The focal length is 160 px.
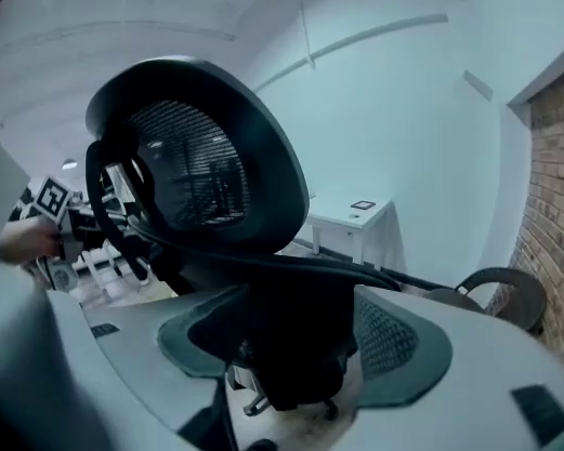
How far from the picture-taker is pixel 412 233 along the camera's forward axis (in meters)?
1.069

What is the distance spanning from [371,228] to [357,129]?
0.883m

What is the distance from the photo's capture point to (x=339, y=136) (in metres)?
1.266

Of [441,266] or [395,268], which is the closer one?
[441,266]

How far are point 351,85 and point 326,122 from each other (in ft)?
1.314

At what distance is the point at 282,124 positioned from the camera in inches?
67.78

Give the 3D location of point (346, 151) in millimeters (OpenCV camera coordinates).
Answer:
(567, -642, 1267)

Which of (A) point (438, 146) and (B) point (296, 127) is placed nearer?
(A) point (438, 146)

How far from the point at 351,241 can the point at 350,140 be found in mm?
978

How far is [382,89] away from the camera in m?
0.836

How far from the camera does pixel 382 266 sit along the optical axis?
1373 millimetres

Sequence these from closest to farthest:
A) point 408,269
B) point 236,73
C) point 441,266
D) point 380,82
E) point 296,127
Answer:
1. point 380,82
2. point 441,266
3. point 408,269
4. point 296,127
5. point 236,73

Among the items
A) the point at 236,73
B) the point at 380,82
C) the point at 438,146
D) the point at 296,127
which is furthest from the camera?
the point at 236,73

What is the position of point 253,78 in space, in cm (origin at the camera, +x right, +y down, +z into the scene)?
(-44.3, -203.0, 174.4)

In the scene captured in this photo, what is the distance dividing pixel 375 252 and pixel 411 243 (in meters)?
0.356

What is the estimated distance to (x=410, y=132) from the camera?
832mm

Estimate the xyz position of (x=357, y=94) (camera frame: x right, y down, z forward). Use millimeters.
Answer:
(605, -1060, 990)

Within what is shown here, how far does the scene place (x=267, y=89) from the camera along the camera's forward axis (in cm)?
167.1

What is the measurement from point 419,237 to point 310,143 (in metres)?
1.339

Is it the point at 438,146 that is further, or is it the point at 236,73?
the point at 236,73

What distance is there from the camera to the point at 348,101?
107.3 centimetres

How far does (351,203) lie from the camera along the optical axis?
1103 millimetres

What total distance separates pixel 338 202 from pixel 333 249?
0.777 metres
